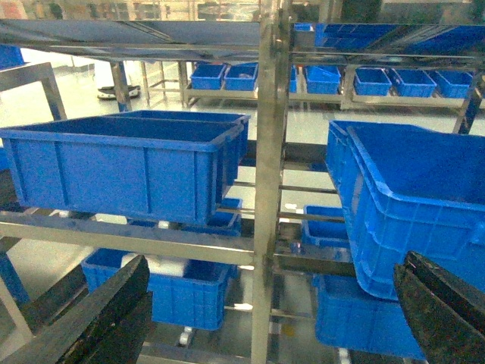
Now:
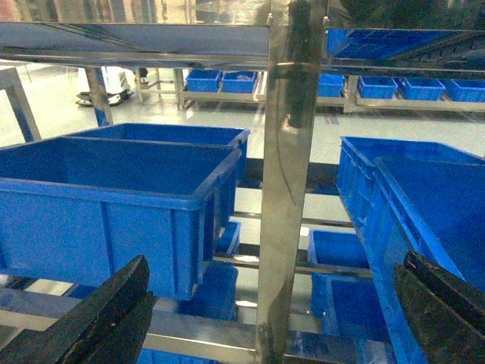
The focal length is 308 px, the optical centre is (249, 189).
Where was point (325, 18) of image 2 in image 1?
[289, 17]
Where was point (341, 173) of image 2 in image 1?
[328, 150]
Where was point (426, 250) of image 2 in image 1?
[367, 171]
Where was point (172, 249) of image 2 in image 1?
[194, 182]
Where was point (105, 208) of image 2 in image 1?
[146, 153]
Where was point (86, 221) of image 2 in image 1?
[131, 163]
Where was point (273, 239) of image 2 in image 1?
[264, 158]
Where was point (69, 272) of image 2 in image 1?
[115, 206]
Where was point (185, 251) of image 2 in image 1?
[203, 185]
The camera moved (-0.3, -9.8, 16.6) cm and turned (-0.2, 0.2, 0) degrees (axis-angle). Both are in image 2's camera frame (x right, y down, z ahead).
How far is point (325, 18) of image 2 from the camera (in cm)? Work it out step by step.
Match in image 1: (289, 17)
Lens distortion: small
Corrected for the turn = (289, 17) rotated by (0.2, -0.2, 0) degrees = (288, 16)
Shift in x = 288 - 325 = -37 px
Pixels from centre = 288 - 249 = 39 px
Depth = (focal length * move right - pixels from centre * move ahead) / shift = (308 * (-0.3) - 39 * 16.6) / (-37) = (-92.4 - 647.4) / (-37) = -739.8 / (-37) = 20.0 cm
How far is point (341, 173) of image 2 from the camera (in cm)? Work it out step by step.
Match in image 1: (328, 150)
Lens distortion: small
Corrected for the turn = (328, 150) rotated by (0.2, -0.2, 0) degrees = (327, 149)
Shift in y = 149 - 173 = -24 px
Pixels from centre = 149 - 189 = -40 px
Depth = (focal length * move down - pixels from centre * move ahead) / shift = (308 * (-9.8) - (-40) * 16.6) / (-24) = (-3018.4 - (-664)) / (-24) = -2354.4 / (-24) = 98.1 cm
